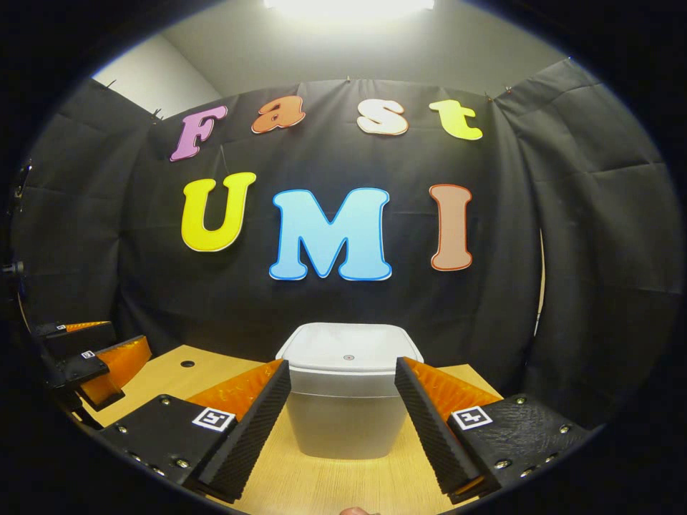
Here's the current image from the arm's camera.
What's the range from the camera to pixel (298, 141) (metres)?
0.654 m

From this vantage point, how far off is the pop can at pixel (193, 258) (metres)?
I can't see the pop can here.

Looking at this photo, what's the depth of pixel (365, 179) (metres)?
0.627 m

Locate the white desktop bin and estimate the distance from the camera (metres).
(346, 404), 0.225 m

